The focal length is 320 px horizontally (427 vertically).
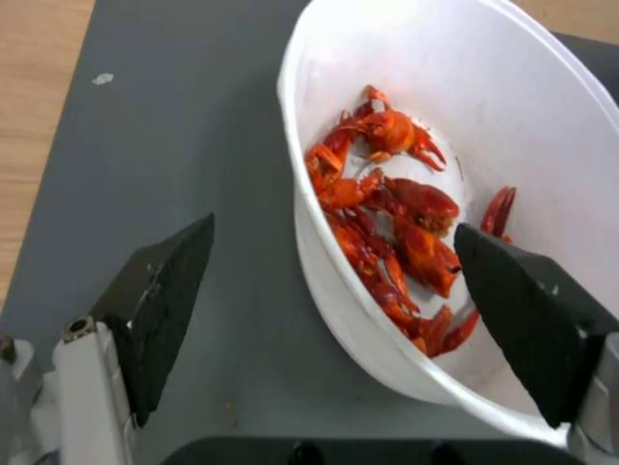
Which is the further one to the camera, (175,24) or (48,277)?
(175,24)

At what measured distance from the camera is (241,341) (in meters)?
0.208

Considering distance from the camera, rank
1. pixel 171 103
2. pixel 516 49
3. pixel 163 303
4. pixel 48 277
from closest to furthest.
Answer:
pixel 163 303 → pixel 48 277 → pixel 516 49 → pixel 171 103

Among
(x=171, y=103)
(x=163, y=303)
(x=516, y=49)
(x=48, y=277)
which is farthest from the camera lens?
(x=171, y=103)

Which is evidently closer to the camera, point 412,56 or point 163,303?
point 163,303

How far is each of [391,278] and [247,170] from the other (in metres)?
0.131

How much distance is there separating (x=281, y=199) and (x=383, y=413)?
0.140 metres

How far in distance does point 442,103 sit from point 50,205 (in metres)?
0.302

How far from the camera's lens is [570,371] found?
0.075m

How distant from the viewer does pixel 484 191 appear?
0.261 meters

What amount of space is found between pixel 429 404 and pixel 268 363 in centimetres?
11.6

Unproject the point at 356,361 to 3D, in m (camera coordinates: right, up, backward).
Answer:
(0.030, -0.062, -0.200)

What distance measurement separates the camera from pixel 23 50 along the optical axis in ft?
0.834

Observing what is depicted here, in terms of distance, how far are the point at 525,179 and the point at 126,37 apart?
0.352 m

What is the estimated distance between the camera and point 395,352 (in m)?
0.139

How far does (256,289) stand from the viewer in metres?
0.223

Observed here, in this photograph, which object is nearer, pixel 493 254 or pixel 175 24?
pixel 493 254

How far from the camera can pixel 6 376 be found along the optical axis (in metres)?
0.069

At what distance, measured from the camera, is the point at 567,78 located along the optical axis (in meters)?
0.219

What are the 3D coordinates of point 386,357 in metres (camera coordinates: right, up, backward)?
(0.039, -0.047, -0.157)

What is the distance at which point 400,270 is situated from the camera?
0.699 feet

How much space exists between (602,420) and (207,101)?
11.13 inches

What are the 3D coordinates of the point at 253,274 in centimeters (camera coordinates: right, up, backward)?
(-4.0, -2.3, -22.6)
